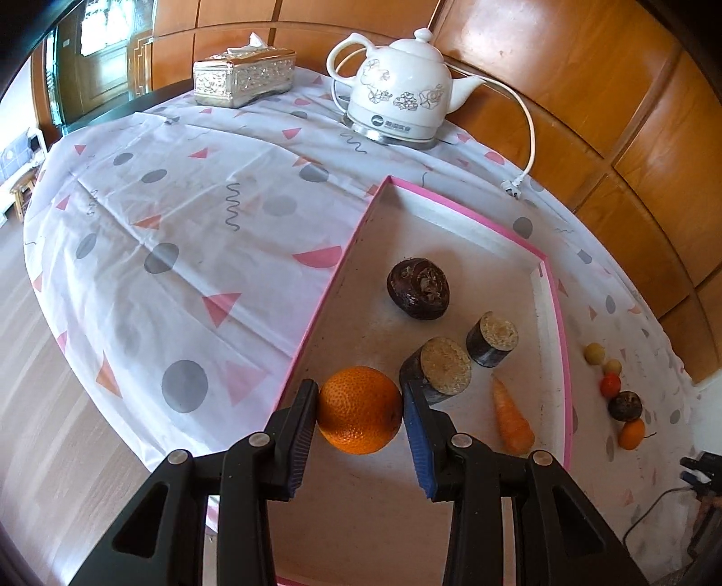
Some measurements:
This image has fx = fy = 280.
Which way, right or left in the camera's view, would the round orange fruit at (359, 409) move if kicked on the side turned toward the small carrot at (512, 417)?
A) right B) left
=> B
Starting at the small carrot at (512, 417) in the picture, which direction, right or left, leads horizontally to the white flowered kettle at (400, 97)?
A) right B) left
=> B
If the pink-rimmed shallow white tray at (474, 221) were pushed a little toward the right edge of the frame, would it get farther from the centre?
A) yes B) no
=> A
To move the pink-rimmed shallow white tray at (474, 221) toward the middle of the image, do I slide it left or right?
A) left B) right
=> A
